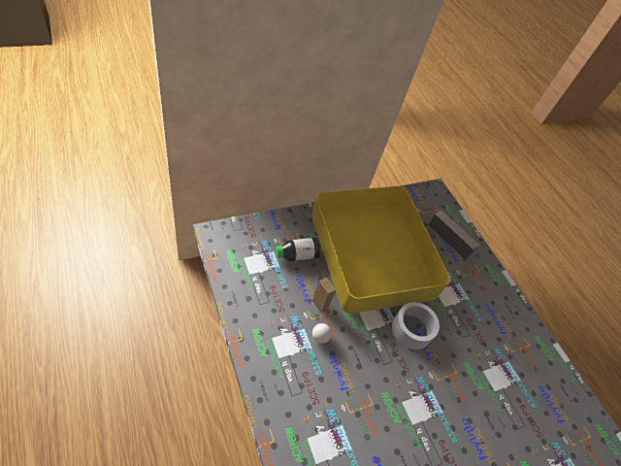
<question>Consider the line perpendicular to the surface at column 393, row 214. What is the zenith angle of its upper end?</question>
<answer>0 deg</answer>
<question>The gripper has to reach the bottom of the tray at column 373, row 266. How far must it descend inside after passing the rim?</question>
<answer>7.1 cm</answer>
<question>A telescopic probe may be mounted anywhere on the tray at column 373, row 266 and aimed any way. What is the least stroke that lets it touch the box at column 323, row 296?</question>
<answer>3.2 cm</answer>
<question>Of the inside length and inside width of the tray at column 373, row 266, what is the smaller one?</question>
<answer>25.9 cm</answer>
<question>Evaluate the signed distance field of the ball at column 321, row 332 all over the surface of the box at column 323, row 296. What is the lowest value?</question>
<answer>4.0 cm</answer>
